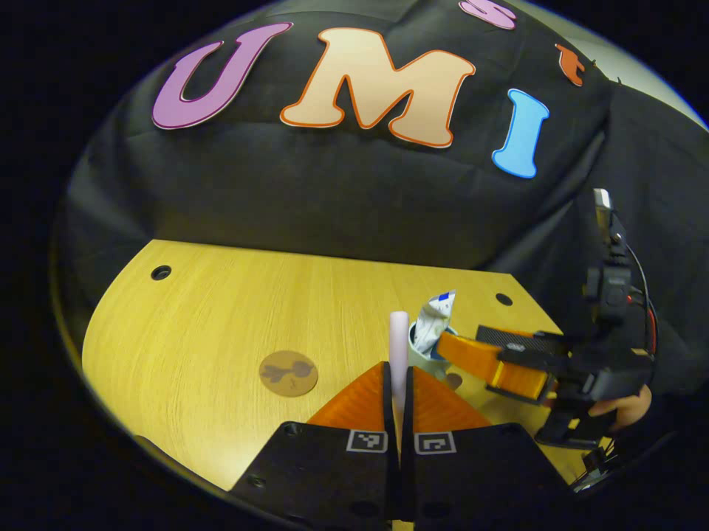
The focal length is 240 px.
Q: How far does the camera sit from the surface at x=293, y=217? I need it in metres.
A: Approximately 0.514 m.
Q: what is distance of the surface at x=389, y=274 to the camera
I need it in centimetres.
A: Roughly 60.1 cm from the viewpoint.
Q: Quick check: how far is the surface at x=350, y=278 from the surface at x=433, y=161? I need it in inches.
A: approx 14.3 in
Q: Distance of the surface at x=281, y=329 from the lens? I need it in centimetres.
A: Maybe 37.6 cm.
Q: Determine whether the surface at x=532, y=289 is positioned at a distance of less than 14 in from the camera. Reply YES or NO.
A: NO
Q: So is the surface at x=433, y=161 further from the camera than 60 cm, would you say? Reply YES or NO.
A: NO
